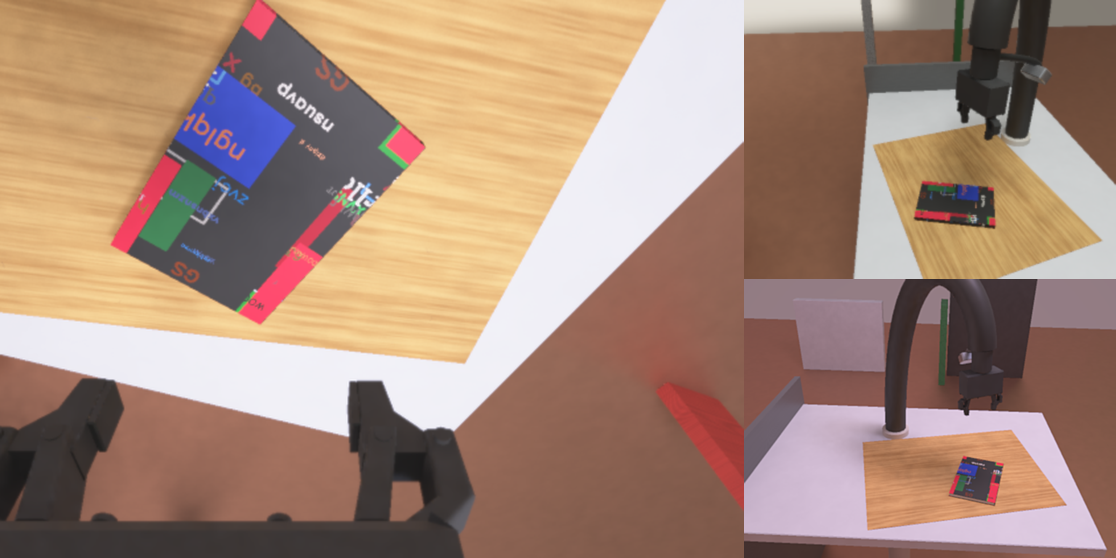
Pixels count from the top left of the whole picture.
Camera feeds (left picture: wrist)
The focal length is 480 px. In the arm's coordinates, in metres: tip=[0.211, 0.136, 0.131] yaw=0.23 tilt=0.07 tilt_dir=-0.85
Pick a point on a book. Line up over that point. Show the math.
Book: at (264, 171)
Where the gripper would land: (264, 149)
Gap right in the image ~ -0.001 m
Gap up in the image ~ -0.014 m
Image right, in the arm's axes = (cos(yaw), sin(yaw)) = (cos(0.23), sin(0.23)) = (0.974, 0.228)
Image up, in the arm's axes = (-sin(yaw), cos(yaw)) = (-0.228, 0.974)
Move = gap right * image right + gap up * image up = -0.001 * (0.974, 0.228) + (-0.014) * (-0.228, 0.974) = (0.002, -0.014) m
Goal = tip + move = (0.211, 0.136) + (0.002, -0.014) = (0.213, 0.122) m
Length of the move = sqrt(0.002**2 + (-0.014)**2) = 0.014 m
Lined up already (within 0.02 m)? 0.014 < 0.02, so yes
